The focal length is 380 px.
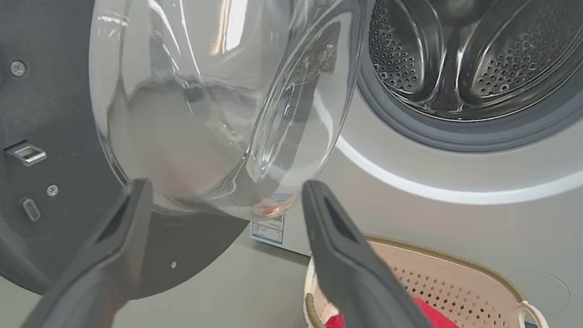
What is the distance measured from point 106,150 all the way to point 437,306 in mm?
572

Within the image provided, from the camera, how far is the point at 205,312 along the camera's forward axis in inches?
23.66

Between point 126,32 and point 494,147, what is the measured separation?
495 mm

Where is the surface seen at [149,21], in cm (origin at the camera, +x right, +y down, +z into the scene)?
(-8.0, -8.0, 20.3)

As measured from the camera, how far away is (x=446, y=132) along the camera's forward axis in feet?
1.802

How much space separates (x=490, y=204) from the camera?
560 millimetres

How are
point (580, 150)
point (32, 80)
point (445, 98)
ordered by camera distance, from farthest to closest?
1. point (445, 98)
2. point (580, 150)
3. point (32, 80)

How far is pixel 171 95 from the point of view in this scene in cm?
22.1

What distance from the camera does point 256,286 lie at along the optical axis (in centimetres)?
66.3

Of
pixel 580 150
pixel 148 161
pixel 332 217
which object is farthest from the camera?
pixel 580 150

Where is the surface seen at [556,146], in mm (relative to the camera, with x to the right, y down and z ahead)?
(329, -22, 520)

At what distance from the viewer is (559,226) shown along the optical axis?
551 millimetres

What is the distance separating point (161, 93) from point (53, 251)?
111mm

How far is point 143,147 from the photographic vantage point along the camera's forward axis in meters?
0.231

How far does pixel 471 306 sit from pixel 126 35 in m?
0.599

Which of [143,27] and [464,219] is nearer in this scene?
[143,27]

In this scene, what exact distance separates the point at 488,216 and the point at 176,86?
19.71 inches

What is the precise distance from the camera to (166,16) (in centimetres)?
20.6

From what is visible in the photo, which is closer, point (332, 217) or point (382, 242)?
point (332, 217)

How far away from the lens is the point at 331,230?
0.085m

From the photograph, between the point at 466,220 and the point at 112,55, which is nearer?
the point at 112,55

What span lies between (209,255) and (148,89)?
20.8cm

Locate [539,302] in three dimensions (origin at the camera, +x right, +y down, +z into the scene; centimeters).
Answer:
(36.6, 20.6, 61.9)
